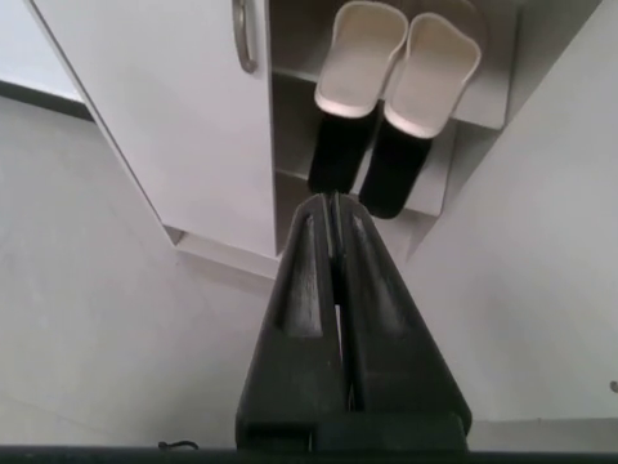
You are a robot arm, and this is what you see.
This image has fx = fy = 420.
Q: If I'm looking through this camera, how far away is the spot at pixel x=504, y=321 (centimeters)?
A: Roughly 46.9 cm from the viewpoint.
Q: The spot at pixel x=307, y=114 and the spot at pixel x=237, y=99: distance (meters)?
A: approx 0.307 m
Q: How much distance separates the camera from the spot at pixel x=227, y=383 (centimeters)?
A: Its depth is about 98.9 cm.
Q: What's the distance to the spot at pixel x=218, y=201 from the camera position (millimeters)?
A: Maybe 770 mm.
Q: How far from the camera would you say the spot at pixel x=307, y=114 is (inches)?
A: I'd estimate 31.3 in.
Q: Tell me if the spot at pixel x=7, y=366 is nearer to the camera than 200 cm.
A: Yep.
